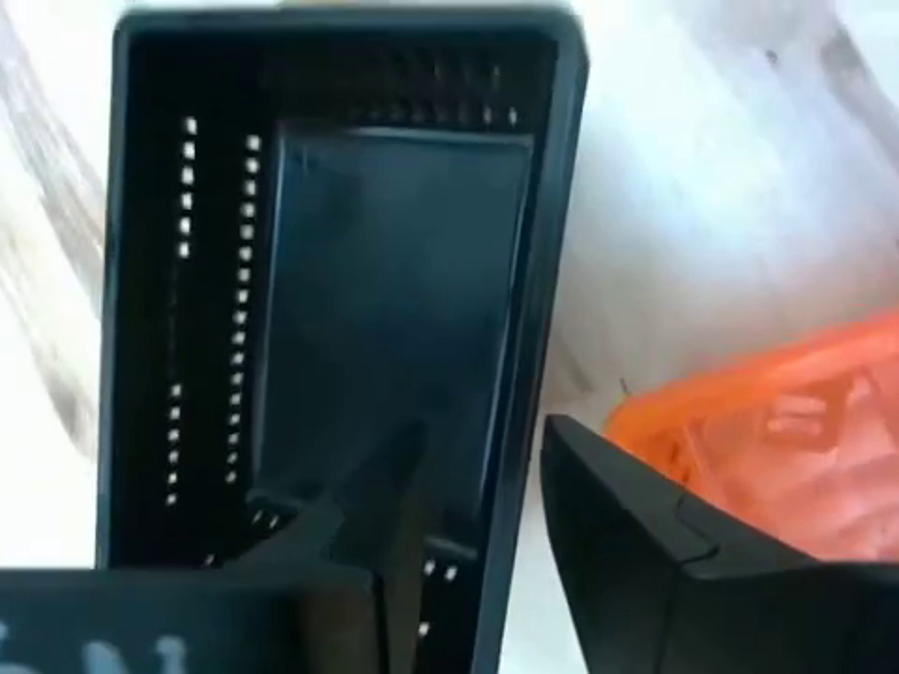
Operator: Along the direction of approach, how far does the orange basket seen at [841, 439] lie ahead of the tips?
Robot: 4.1 centimetres more.
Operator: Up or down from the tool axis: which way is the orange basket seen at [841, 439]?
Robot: It's down in the gripper's frame.
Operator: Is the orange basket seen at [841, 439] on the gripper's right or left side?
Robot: Looks like right.
